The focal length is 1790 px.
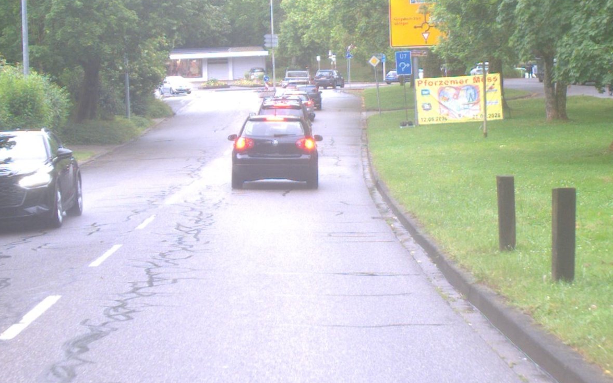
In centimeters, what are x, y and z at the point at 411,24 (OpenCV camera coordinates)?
(411, -648, 6976)

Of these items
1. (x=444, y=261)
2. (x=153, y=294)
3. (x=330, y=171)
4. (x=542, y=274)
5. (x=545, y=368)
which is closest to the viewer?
(x=545, y=368)

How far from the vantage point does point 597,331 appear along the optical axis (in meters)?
11.1

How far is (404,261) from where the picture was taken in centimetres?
1839

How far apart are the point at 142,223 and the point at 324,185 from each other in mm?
10889

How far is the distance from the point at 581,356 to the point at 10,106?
32218 millimetres

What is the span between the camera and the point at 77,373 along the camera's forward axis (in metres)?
10.6

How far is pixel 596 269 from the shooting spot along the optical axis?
1524 centimetres

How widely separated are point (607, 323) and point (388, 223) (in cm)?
1306

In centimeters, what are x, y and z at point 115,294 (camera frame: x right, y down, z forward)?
(-164, 87, 1532)

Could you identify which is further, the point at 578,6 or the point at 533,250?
the point at 578,6

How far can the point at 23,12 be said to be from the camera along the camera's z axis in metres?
56.4

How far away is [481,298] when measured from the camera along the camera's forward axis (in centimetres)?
1524

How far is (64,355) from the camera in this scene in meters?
11.6

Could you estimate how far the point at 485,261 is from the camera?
16.3 metres

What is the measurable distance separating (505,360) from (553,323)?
778mm

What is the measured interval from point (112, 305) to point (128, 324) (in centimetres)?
154

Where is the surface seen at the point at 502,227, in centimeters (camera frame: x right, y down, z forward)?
(219, 40, 2005)

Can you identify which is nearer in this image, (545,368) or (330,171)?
(545,368)

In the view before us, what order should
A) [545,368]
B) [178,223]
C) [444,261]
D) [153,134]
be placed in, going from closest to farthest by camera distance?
[545,368] → [444,261] → [178,223] → [153,134]

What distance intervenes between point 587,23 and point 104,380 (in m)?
27.3

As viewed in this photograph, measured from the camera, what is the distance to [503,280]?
584 inches

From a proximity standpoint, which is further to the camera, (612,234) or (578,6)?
(578,6)
